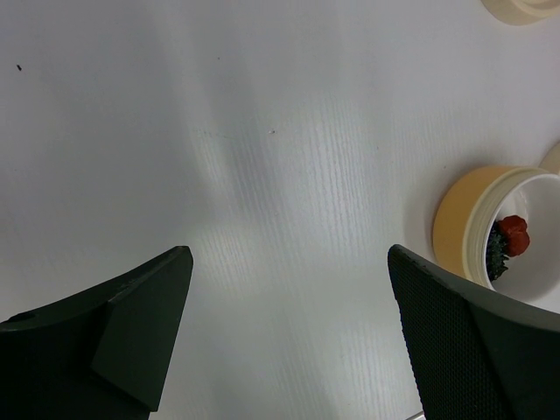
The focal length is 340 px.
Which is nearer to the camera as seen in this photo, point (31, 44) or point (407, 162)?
point (31, 44)

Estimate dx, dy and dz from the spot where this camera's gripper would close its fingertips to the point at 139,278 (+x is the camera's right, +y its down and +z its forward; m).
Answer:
(-0.045, 0.002, -0.045)

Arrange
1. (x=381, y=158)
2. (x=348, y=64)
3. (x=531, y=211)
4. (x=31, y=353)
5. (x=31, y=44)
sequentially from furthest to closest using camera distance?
(x=531, y=211)
(x=381, y=158)
(x=348, y=64)
(x=31, y=44)
(x=31, y=353)

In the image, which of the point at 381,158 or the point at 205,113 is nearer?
the point at 205,113

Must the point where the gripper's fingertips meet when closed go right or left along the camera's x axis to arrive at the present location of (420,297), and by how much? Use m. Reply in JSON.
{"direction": "right", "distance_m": 0.044}

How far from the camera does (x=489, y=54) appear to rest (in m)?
0.286

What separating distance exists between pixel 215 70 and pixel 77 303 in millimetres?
176

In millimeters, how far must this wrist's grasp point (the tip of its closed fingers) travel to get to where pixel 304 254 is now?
117

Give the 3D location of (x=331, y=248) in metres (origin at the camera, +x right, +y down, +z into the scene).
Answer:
(0.037, 0.030, 0.271)

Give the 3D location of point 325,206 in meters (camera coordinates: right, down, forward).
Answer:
(0.031, -0.003, 0.262)

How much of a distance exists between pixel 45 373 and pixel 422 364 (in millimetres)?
104

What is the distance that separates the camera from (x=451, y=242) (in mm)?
276

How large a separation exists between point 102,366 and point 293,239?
0.607 feet

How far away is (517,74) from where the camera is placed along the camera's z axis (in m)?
0.300

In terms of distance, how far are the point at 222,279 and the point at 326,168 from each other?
11.2 cm

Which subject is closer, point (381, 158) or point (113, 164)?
point (113, 164)

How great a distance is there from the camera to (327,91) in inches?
9.69

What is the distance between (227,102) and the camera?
0.225 metres

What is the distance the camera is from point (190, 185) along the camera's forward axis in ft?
0.746

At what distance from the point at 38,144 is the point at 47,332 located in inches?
6.92

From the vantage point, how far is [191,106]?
219 millimetres

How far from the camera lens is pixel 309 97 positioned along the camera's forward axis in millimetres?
243

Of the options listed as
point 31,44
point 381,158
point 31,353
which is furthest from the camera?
point 381,158

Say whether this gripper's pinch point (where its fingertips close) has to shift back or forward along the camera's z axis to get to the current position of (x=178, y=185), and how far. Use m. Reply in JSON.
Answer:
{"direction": "forward", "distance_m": 0.076}

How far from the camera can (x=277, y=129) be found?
23.9 centimetres

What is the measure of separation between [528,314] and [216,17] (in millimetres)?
223

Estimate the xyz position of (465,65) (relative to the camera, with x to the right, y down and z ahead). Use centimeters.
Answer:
(14.9, -12.0, 28.0)
